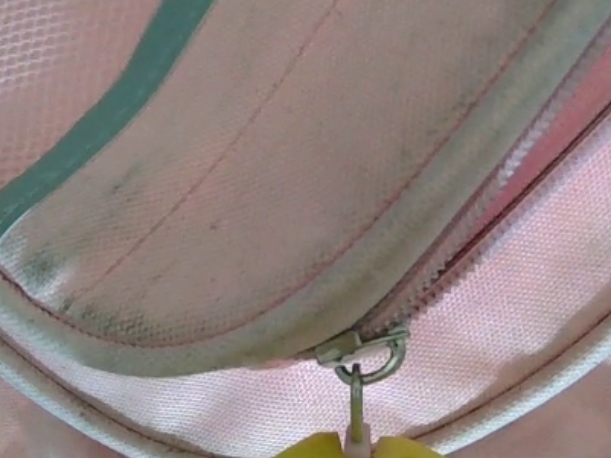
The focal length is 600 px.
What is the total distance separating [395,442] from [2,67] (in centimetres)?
9.4

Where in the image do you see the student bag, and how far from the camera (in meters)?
(323, 160), 0.103 meters

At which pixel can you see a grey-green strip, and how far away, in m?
(147,54), 0.112 m

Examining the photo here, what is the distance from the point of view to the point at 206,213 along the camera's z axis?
11.0 centimetres

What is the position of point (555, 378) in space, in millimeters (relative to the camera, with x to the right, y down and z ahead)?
(49, 29, 112)

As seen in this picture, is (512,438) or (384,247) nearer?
(384,247)

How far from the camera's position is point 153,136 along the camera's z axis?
0.113 m

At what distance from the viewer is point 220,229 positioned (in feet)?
0.357

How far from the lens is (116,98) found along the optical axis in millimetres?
113

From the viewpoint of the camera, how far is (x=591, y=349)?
4.36 inches

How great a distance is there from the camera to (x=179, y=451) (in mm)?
124

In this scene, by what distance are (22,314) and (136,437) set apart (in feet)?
0.111

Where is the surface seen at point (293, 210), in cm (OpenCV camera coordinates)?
(-0.2, -0.3, 10.5)

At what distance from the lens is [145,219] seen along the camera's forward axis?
0.112m

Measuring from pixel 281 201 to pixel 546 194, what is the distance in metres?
0.048

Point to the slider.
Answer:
[361,350]

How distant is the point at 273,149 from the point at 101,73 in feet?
0.114

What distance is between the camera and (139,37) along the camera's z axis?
112 mm
